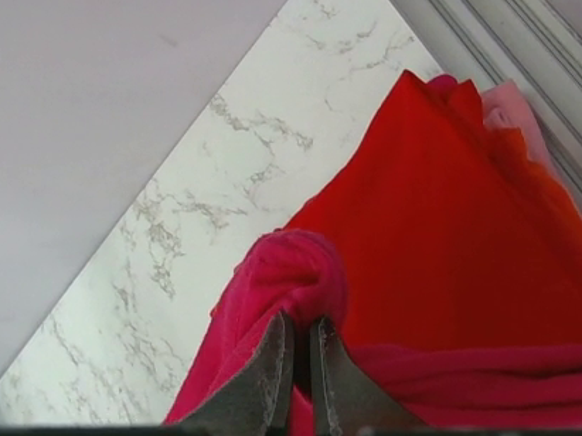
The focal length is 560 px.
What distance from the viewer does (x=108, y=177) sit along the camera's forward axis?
619 millimetres

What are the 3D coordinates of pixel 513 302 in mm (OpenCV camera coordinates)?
(120, 45, 292)

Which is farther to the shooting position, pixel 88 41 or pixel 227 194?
pixel 227 194

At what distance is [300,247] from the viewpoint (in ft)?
0.49

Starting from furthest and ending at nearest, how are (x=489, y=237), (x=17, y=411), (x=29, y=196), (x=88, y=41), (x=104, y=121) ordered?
(x=17, y=411), (x=29, y=196), (x=104, y=121), (x=88, y=41), (x=489, y=237)

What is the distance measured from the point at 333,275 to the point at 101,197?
1.800 feet

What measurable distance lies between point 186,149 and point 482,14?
32.6 centimetres

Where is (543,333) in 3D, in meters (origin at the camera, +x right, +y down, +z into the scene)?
(0.132, 0.060, 0.280)

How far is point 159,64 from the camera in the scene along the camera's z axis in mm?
522

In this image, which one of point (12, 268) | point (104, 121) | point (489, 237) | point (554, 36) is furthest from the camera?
point (12, 268)

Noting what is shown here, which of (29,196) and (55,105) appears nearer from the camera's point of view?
(55,105)

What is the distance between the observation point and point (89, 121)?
0.54 m

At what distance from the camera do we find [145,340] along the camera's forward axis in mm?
635

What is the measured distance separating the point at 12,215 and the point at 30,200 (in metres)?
0.03

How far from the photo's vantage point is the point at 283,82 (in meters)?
0.52

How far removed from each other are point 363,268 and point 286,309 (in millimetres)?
226

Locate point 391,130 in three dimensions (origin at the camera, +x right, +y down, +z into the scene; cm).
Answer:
(6.3, -5.4, 34.8)

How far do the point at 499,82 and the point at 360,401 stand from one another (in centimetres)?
37.2

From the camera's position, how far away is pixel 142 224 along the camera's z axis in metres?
0.66

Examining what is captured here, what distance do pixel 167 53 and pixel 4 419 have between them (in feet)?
2.25

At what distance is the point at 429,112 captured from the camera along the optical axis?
330 millimetres

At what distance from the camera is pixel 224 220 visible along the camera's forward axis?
0.56 meters

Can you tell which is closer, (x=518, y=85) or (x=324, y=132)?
(x=518, y=85)
